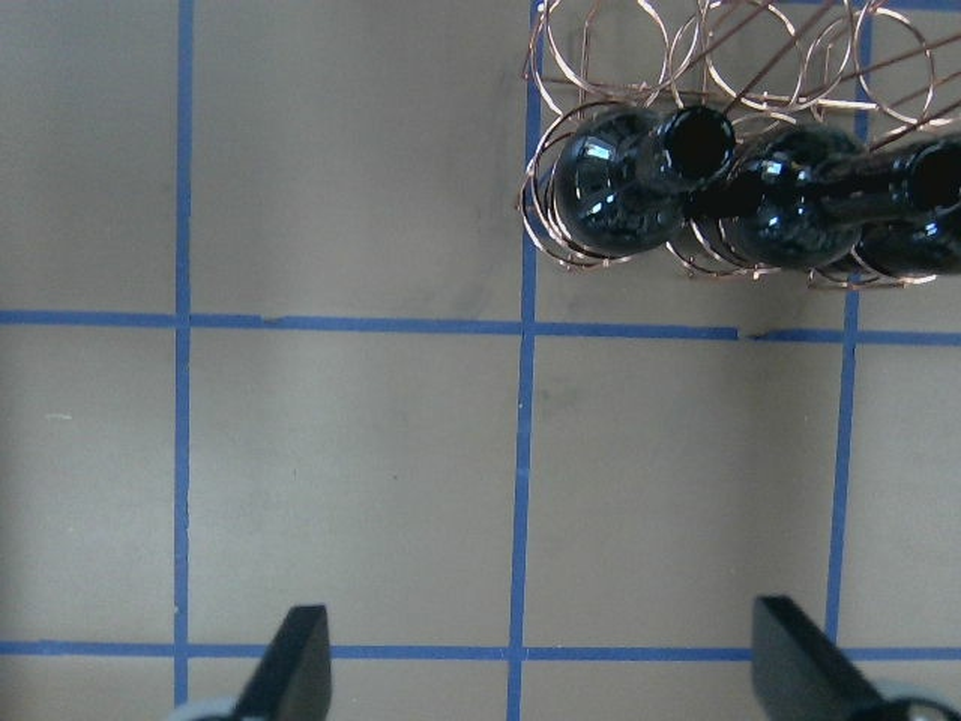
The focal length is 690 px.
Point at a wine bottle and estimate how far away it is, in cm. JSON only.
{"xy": [628, 168], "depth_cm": 32.0}
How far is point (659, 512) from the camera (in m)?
0.513
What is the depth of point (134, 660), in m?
0.502
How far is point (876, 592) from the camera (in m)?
0.522
